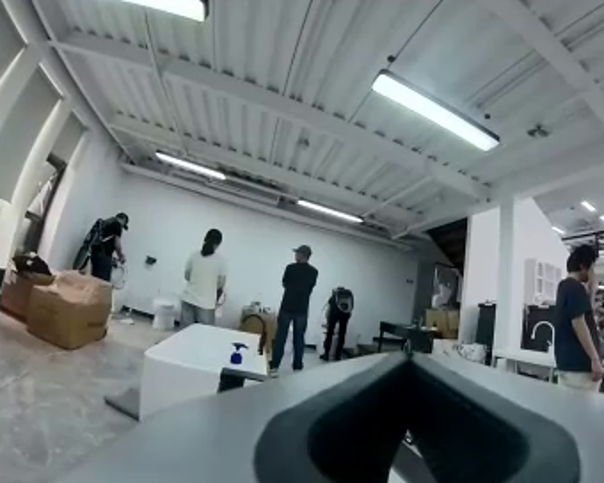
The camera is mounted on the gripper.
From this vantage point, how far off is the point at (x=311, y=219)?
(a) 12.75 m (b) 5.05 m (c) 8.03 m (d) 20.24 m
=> (b)
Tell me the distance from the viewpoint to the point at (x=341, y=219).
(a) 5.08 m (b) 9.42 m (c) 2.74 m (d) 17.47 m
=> (a)
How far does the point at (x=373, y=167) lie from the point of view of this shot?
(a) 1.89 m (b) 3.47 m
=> (b)
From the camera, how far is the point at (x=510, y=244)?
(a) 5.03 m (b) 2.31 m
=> (b)
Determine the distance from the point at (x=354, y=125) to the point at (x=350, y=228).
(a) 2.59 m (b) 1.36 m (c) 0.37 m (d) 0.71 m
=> (a)
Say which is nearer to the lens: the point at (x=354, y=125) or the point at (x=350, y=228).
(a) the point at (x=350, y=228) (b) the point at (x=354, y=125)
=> (b)
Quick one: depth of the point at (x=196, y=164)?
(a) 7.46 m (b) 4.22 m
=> (b)
